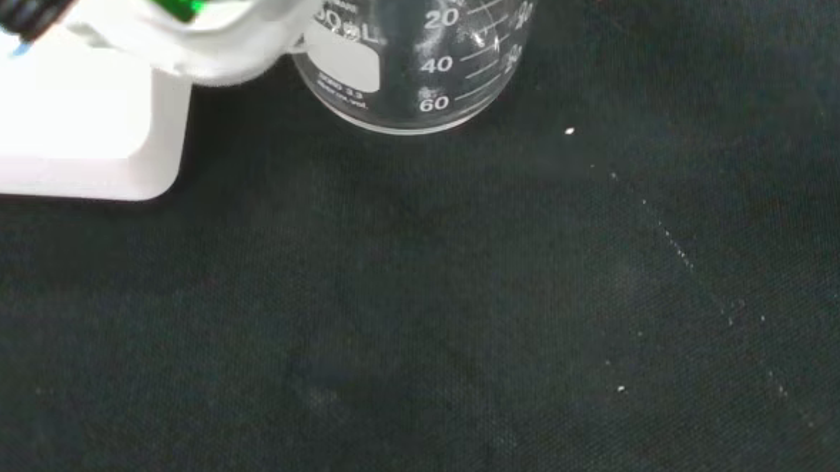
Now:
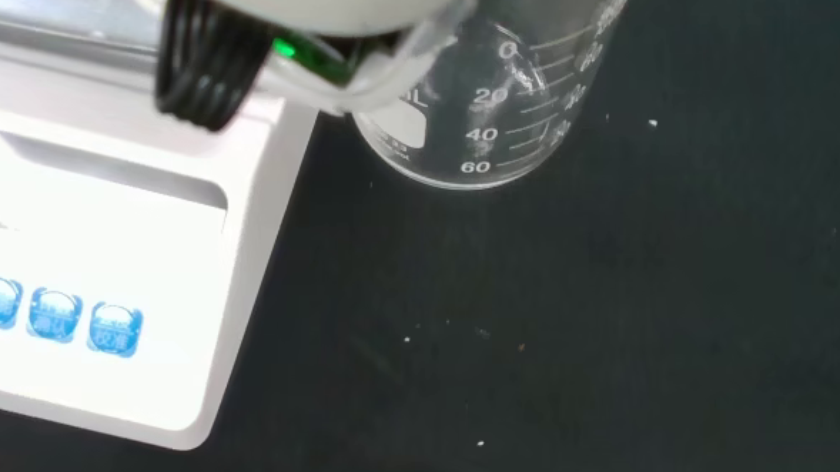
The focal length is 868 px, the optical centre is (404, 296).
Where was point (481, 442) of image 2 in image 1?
[569, 129]
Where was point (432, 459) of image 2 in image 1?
[506, 163]
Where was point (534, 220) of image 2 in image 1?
out of view
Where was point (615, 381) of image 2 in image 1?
[740, 19]
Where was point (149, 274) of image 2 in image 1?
out of view
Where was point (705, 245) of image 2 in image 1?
out of view
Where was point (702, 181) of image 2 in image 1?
out of view
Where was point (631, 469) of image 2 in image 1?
[786, 130]
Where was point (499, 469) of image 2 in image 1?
[603, 160]
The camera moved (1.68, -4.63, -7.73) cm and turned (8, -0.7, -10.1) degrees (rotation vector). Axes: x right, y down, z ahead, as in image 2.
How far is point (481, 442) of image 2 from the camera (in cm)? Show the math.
Match in image 1: (569, 129)
Lens distortion: small
With the camera's turn undone = (569, 129) rotated by (-8, 0.7, 10.1) degrees = (593, 283)
Parallax in y = 283 - 442 = -159 px
Pixels from centre = 283 - 296 = -13 px
Depth = (focal length * move down - pixels from centre * move ahead) / parallax = (868 * (-4.63) - (-13) * (-7.73)) / (-159) = (-4018.84 - 100.49) / (-159) = -4119.33 / (-159) = 25.9 cm
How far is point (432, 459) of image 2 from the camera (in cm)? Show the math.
Match in image 1: (506, 163)
Lens distortion: small
With the camera's turn undone = (506, 163) rotated by (-8, 0.7, 10.1) degrees = (527, 305)
Parallax in y = 305 - 459 = -154 px
Pixels from centre = 305 - 296 = 9 px
Depth = (focal length * move down - pixels from centre * move ahead) / parallax = (868 * (-4.63) - 9 * (-7.73)) / (-154) = (-4018.84 - (-69.57)) / (-154) = -3949.27 / (-154) = 25.6 cm
